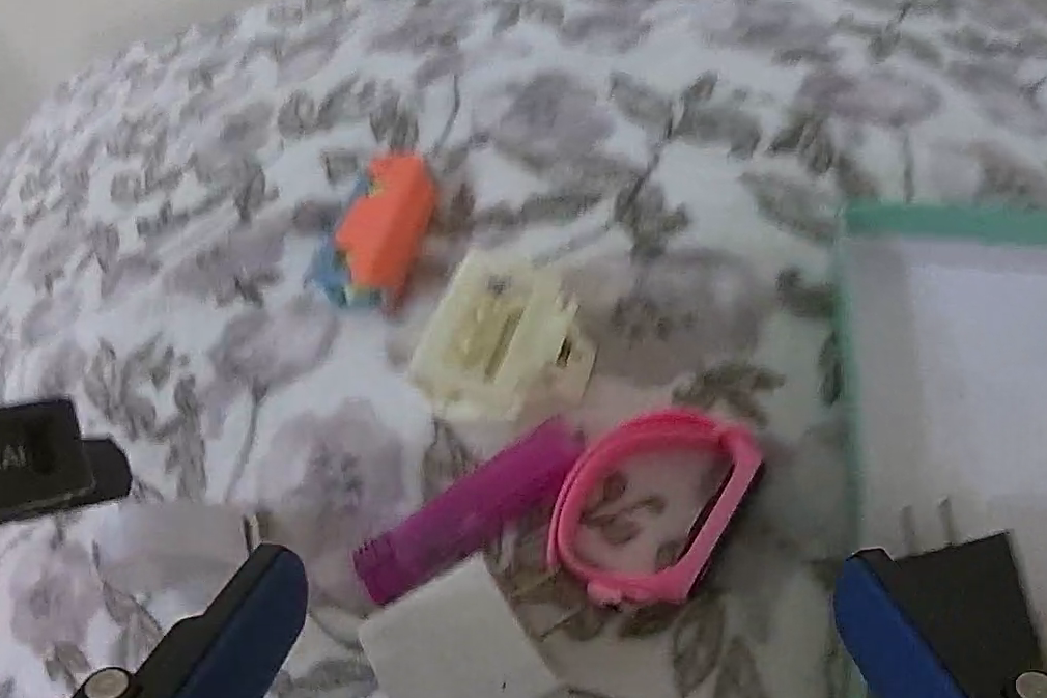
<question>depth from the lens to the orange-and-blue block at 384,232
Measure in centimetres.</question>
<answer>about 23.9 centimetres</answer>
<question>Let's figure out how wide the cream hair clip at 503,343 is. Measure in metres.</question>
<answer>about 0.056 metres</answer>
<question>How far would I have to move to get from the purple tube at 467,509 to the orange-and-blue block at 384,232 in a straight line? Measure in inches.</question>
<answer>about 4.5 inches</answer>
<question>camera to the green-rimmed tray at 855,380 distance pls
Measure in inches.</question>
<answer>about 6.9 inches</answer>
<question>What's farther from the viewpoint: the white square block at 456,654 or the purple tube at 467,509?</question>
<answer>the purple tube</answer>
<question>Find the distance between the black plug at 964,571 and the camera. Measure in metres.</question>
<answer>about 0.131 metres</answer>
